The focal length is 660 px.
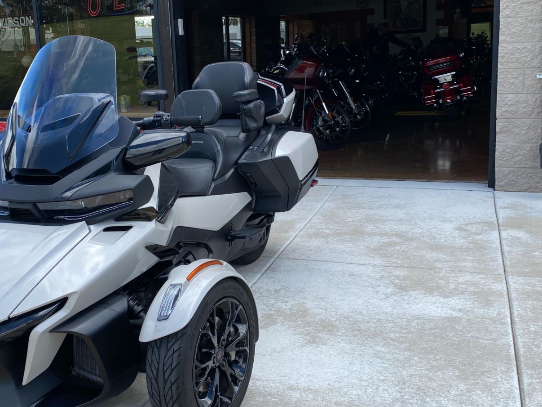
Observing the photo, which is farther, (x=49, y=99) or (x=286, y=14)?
(x=286, y=14)

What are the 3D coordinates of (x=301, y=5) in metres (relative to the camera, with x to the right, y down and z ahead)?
(0.75, -5.00, 16.56)

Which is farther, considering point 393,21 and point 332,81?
point 393,21

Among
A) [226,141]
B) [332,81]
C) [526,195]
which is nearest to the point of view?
[226,141]

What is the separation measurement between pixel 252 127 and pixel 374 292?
129 centimetres

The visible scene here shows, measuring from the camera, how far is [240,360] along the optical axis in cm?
284

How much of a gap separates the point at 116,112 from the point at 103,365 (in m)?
1.10

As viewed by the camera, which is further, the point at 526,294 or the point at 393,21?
the point at 393,21

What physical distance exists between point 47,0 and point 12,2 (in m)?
0.57

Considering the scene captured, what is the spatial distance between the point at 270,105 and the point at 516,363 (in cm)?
230

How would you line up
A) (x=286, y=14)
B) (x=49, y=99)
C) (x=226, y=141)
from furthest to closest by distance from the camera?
1. (x=286, y=14)
2. (x=226, y=141)
3. (x=49, y=99)

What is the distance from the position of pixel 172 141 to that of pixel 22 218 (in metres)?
0.70

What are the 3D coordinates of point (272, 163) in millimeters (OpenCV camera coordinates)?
(6, -248, 4114)

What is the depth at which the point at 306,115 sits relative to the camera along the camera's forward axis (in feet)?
32.2

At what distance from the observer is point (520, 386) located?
307cm

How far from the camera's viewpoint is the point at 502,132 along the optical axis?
671cm

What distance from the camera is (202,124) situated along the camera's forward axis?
373 centimetres

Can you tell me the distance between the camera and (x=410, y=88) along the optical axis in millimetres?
14068

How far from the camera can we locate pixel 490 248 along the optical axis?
5.02 m

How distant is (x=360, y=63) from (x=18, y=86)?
630 centimetres

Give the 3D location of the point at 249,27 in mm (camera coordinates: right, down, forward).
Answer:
(-498, -4127, 15273)

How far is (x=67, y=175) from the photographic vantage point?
2591 millimetres

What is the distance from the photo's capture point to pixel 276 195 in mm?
4237
